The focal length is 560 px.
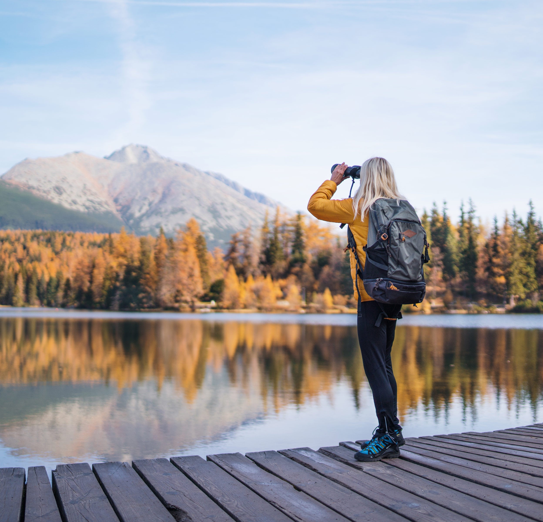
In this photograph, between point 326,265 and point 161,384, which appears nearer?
point 161,384

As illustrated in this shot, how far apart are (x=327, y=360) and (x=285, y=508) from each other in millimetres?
15797

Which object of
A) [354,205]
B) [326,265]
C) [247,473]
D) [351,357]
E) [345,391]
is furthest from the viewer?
[326,265]

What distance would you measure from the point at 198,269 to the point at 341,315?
827 inches

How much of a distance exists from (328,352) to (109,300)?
58.7m

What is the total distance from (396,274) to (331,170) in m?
1.01

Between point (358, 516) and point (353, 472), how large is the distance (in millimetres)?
722

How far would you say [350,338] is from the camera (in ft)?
85.6

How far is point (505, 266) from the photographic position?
6550 cm

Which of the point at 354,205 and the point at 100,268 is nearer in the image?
the point at 354,205

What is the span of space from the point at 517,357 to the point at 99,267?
220 feet

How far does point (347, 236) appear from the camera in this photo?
3711 millimetres

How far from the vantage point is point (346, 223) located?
12.1 feet

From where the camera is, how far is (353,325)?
37.3m

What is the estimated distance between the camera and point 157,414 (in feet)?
35.6

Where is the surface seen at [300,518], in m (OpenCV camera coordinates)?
(0.12, 1.09, 2.35)

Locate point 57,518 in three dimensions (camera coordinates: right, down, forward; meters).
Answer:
(-0.90, 1.09, 2.34)

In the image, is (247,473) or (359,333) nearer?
(247,473)

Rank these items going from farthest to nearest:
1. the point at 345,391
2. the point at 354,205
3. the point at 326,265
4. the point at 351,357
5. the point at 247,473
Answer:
1. the point at 326,265
2. the point at 351,357
3. the point at 345,391
4. the point at 354,205
5. the point at 247,473

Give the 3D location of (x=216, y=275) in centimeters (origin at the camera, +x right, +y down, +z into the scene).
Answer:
(-703, 191, 7138)

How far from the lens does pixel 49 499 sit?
8.45 feet

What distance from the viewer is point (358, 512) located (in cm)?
242

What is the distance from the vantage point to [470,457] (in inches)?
139
